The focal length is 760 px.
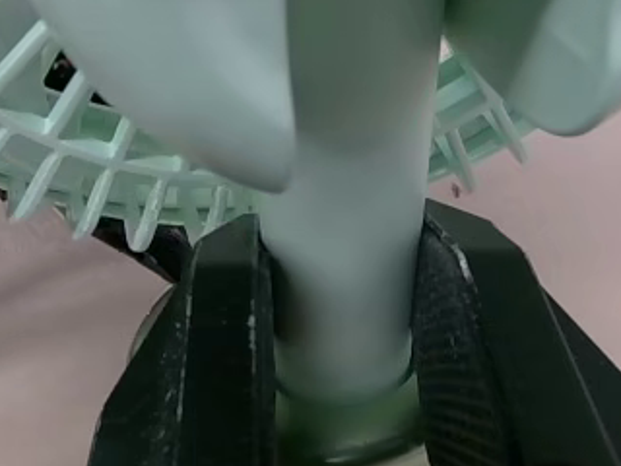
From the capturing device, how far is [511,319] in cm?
6.8

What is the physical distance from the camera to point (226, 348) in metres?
0.07

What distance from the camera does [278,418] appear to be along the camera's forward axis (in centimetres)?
9.4

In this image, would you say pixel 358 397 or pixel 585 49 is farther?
pixel 358 397

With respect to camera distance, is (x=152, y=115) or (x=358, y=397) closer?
(x=152, y=115)

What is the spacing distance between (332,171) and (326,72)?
0.01 m

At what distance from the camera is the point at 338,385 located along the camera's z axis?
9.2cm

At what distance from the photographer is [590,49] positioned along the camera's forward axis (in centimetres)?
5.7

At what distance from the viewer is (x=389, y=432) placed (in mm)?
94

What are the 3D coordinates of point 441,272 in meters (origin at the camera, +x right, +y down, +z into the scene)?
(0.013, 0.004, 0.078)

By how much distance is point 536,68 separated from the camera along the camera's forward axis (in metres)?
0.06

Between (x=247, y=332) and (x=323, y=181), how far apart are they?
1.6 centimetres

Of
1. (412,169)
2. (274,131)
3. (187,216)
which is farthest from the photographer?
(187,216)

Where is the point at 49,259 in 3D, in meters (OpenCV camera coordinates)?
(-0.089, 0.009, 0.256)

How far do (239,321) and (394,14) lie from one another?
0.03 metres

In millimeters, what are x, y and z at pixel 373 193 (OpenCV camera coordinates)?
(6, -4, 74)

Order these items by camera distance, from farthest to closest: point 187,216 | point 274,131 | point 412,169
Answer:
point 187,216, point 412,169, point 274,131

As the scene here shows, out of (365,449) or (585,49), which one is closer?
(585,49)

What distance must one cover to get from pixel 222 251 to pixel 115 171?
0.068ft

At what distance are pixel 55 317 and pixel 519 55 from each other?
0.21 m

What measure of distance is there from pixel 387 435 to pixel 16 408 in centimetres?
15.5

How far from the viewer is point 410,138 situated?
7.2 centimetres

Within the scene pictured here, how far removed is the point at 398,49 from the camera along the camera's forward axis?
0.207 feet
